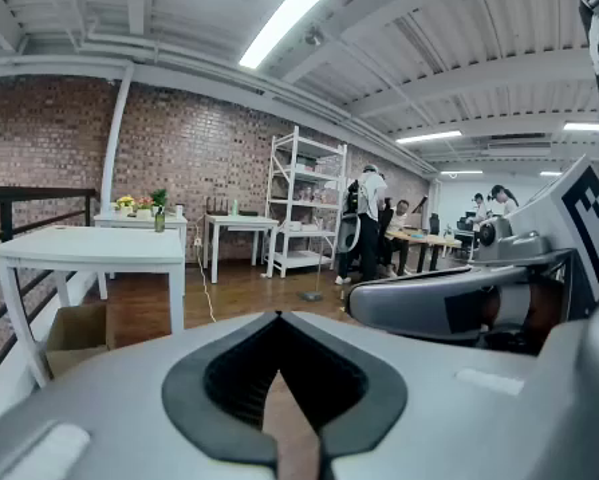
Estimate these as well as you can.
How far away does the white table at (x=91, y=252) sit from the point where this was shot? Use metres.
0.494 m
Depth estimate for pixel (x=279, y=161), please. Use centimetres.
276.4 cm
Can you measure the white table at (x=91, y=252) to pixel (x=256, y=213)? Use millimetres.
2268 mm
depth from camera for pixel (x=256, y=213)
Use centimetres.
271.8 cm
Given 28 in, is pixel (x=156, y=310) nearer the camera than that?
no
